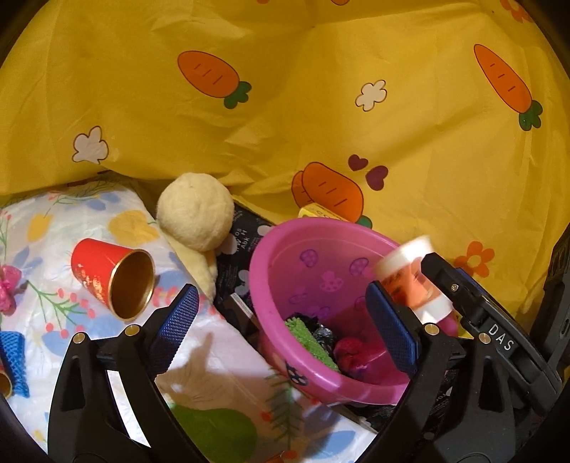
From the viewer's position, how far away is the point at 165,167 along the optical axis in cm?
35.4

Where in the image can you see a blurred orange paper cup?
[409,278]

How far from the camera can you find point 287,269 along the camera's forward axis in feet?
0.909

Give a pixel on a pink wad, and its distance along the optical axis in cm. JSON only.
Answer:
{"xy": [350, 353], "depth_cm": 27.3}

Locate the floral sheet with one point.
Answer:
[89, 221]

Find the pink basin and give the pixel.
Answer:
(271, 285)

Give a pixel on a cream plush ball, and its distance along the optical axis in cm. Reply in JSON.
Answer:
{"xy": [196, 210], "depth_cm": 31.8}

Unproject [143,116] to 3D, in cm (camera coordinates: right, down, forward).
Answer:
(-23.1, -18.3, 27.1)

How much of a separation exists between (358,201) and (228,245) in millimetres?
287

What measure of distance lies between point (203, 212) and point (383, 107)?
34.5 cm

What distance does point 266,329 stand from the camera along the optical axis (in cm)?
13.5

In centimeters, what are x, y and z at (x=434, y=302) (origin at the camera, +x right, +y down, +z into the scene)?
(13.4, 6.6, 14.8)

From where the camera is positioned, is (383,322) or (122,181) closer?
(383,322)

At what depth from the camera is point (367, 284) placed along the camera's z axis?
1.022 ft

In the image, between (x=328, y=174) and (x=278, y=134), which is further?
(x=278, y=134)

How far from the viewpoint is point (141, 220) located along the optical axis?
0.877 feet

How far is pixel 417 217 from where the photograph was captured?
341 mm

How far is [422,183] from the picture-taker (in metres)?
0.318

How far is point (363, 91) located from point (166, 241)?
40.6cm

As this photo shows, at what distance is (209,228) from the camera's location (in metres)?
0.336

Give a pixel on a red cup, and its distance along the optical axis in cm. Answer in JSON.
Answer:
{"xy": [107, 276], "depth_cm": 13.2}

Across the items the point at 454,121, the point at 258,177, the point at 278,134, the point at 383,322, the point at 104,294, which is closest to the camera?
the point at 383,322

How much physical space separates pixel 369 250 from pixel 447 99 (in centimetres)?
28.8
